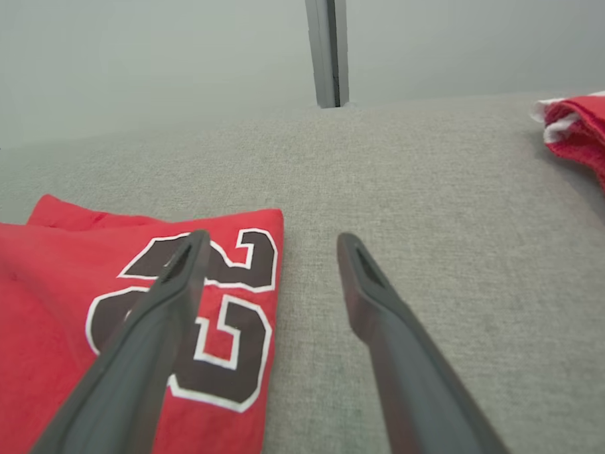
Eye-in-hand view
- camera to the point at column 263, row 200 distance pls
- about 23.7 cm
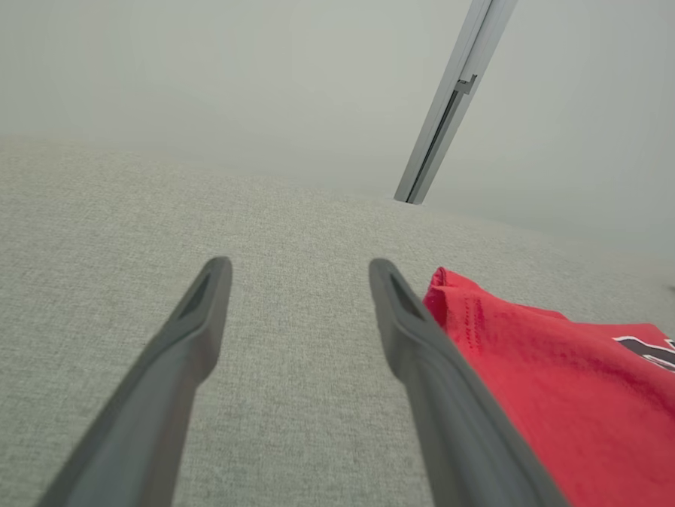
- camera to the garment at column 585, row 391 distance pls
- about 21.4 cm
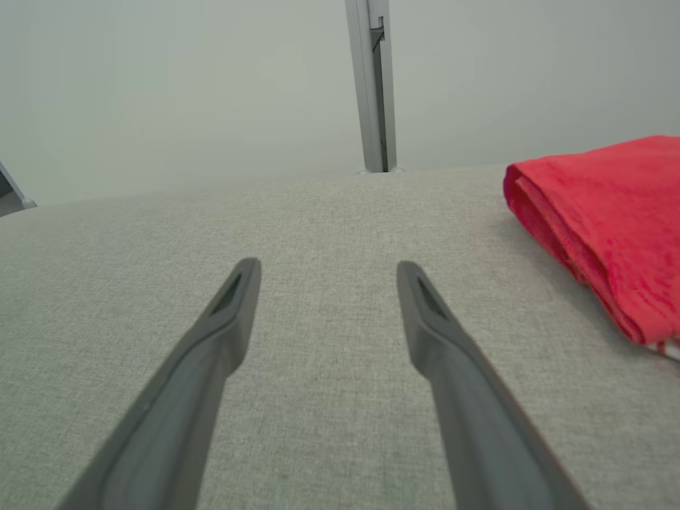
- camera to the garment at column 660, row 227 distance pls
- about 17.9 cm
